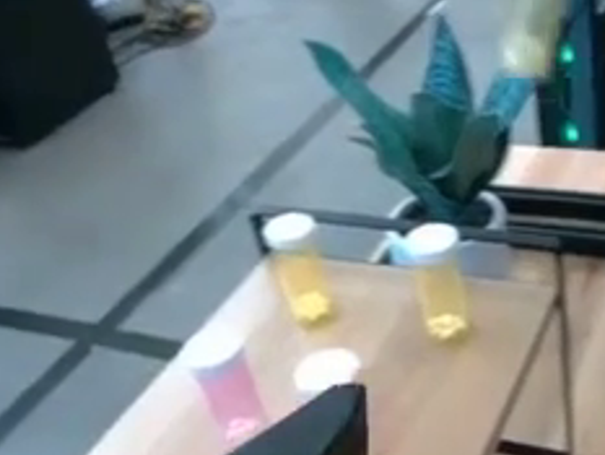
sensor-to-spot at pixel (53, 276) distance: 8.6ft
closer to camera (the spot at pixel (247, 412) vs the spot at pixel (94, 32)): The spot at pixel (247, 412)
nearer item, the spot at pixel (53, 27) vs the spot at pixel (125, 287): The spot at pixel (125, 287)
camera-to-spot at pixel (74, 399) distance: 7.0ft
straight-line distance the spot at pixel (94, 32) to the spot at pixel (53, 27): 0.7ft
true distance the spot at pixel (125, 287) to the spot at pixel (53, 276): 0.9ft
